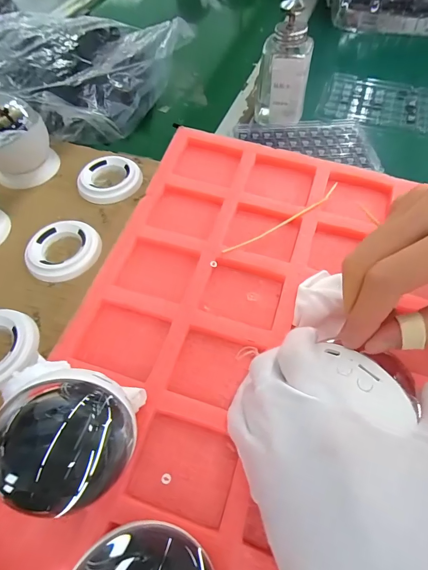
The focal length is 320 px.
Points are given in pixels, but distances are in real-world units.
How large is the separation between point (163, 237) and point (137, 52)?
27.7 centimetres

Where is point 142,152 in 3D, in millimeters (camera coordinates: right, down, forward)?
(-106, -195, 489)

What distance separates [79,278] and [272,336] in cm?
18.7

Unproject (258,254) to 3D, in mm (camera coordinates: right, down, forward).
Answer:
(40, -27, 293)

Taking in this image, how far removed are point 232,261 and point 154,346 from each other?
10.1 cm

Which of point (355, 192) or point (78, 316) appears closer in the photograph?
point (78, 316)

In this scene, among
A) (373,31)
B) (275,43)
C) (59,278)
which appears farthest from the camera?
(373,31)

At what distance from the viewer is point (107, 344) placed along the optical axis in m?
0.252

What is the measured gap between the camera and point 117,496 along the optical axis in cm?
19.8

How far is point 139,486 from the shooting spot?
0.202 m

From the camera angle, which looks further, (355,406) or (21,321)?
(21,321)

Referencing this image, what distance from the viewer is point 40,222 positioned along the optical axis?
354mm

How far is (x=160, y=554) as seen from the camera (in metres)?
0.150

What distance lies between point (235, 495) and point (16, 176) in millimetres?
400

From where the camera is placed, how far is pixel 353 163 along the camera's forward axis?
39.8 cm

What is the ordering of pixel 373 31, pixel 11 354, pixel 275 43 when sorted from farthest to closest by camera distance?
pixel 373 31
pixel 275 43
pixel 11 354

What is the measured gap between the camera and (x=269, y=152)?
0.354m

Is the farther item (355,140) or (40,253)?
(355,140)

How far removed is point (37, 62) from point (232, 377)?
476 millimetres

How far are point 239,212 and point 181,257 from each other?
0.251ft

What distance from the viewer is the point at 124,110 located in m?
0.407

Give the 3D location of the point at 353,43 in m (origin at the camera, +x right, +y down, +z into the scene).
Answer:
(0.258, -0.444, 0.619)

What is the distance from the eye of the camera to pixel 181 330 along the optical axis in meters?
0.256
